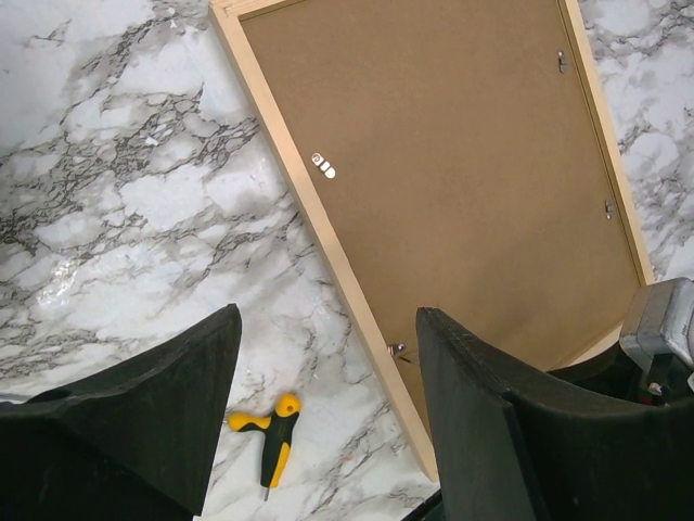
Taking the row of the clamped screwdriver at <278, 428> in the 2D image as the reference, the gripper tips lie above it.
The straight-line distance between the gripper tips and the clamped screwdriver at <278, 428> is 22.7 centimeters.
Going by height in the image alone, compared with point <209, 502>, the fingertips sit higher.
